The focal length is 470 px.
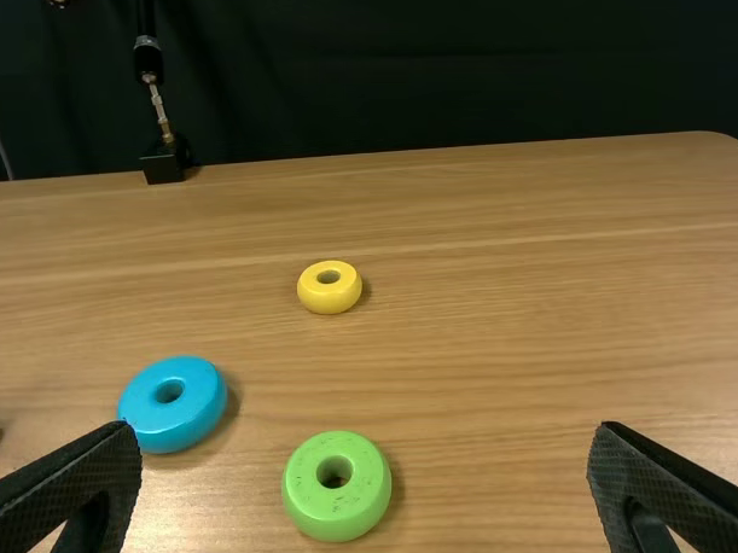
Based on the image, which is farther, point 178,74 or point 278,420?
point 178,74

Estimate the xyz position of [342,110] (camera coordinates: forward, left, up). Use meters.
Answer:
(0.669, 0.038, 0.238)

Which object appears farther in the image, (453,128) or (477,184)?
(453,128)

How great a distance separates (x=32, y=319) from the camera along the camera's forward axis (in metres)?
0.367

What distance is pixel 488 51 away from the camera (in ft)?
2.032

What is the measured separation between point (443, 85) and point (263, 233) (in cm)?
35.8

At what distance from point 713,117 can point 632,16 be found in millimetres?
197

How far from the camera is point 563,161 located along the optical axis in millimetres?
551

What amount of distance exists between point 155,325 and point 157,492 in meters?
0.144

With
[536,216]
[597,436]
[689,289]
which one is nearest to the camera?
[597,436]

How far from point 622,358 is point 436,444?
0.139 m

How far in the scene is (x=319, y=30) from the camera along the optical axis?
2.010 ft

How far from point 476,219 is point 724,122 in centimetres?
47.8

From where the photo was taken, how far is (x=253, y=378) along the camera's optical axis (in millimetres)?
304

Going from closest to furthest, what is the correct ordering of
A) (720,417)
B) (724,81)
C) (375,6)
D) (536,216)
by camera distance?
1. (720,417)
2. (536,216)
3. (375,6)
4. (724,81)

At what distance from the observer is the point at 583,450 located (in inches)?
9.82

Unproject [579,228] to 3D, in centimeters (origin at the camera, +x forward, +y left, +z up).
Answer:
(42.9, -19.1, 4.4)

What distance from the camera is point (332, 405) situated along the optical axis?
0.284 m

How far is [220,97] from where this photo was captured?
2.174 feet

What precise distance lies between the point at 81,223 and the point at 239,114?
28.2 cm

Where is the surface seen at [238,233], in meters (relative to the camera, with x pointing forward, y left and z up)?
(0.456, 0.127, 0.042)

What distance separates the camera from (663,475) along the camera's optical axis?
0.235ft
